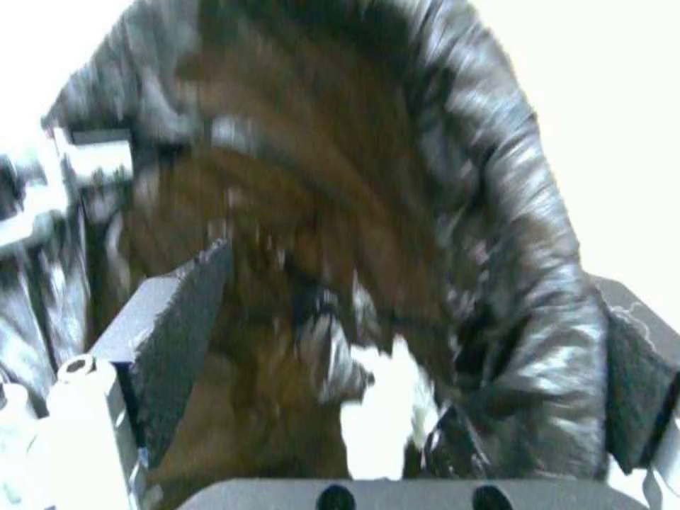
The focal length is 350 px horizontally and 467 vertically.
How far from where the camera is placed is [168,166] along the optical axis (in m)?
0.227

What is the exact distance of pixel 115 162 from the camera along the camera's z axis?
21.7cm

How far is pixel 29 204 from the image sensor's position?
201 mm

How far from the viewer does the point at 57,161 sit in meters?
0.205

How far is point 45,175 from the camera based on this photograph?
0.204m

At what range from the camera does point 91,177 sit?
21.5 cm

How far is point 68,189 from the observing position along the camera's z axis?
21.0 centimetres
